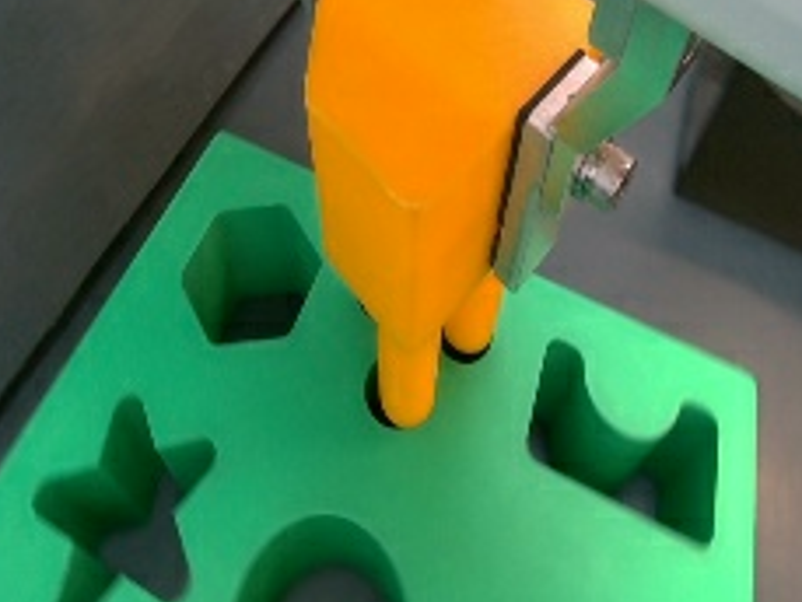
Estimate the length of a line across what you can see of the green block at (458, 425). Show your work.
Physical span ≈ 24.8 cm
Edges: (29, 425), (754, 425)
Apparent span = 754 - 29 = 725 px
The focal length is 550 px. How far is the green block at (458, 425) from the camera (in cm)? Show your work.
Distance = focal length * physical span / apparent span = 550 * 24.8 / 725 = 18.8 cm
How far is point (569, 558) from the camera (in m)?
0.169
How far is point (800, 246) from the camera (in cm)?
28.3
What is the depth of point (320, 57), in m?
0.119
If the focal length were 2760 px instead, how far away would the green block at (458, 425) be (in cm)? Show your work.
Distance = focal length * physical span / apparent span = 2760 * 24.8 / 725 = 94.4 cm
